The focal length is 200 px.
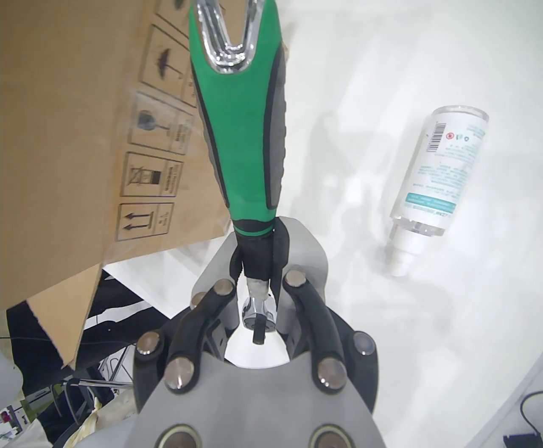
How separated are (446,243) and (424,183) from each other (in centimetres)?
7.2

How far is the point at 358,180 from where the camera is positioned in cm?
21.5

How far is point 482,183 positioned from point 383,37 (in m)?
0.164

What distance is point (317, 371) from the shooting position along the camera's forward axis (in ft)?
0.199

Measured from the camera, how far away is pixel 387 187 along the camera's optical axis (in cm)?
20.3

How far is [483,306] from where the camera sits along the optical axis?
0.176 metres

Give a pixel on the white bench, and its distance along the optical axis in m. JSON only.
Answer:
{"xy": [360, 63], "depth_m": 0.196}

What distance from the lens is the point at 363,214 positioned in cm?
21.7

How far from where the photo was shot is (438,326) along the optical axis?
0.196m

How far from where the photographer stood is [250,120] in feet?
0.207

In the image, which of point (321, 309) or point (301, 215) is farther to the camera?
point (301, 215)

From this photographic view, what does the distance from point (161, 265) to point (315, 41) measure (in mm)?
418

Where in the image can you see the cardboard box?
(77,105)

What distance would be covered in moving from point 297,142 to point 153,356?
234 mm

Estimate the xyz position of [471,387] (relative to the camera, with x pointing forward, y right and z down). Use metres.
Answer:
(0.184, 0.199, 0.159)

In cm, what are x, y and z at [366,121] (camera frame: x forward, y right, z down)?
(20.3, 9.8, -10.5)

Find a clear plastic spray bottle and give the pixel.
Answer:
[438,170]

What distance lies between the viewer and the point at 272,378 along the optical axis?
0.061 m

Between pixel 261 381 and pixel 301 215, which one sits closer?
pixel 261 381

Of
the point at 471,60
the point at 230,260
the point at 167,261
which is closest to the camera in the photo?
the point at 230,260
